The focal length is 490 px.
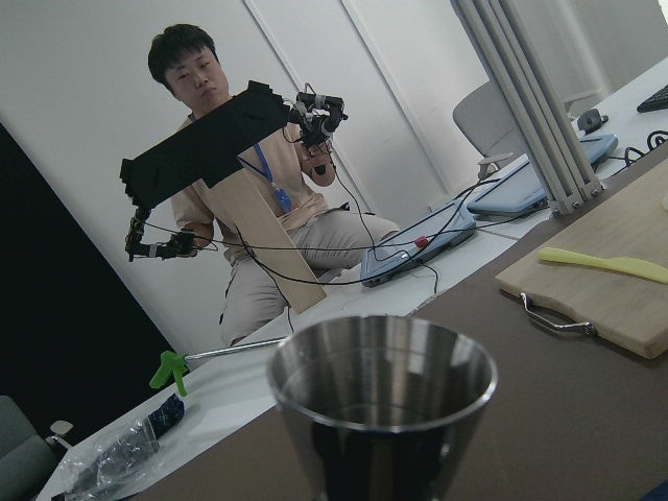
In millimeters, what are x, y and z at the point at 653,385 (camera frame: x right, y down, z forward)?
(235, 98, 356)

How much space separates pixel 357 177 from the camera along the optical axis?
8.536ft

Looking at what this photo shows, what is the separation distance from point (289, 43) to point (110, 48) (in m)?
0.838

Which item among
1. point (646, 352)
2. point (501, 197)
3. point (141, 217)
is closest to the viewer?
point (646, 352)

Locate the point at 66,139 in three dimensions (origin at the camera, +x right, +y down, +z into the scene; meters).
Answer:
(-1.240, -0.527, 2.239)

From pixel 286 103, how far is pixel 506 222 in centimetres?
61.2

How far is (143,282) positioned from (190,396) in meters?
1.376

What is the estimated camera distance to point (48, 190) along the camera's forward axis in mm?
2181

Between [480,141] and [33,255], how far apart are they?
2.090m

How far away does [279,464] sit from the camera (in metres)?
0.534

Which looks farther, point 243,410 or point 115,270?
point 115,270

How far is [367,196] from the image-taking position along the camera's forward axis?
262.8 cm

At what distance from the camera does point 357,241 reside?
1477 mm

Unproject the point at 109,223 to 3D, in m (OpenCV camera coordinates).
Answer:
(-1.082, -0.141, 2.328)

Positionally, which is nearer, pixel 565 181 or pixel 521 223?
pixel 565 181

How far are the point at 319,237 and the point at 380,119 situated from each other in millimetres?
1224

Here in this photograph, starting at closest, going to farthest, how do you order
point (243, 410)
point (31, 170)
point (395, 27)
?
point (243, 410) < point (31, 170) < point (395, 27)

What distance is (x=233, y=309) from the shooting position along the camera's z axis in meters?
1.464

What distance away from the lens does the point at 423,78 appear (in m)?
2.603

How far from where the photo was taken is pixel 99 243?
7.643 ft

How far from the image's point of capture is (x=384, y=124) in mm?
2590

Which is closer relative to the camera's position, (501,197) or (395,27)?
(501,197)

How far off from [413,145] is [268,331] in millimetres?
1689
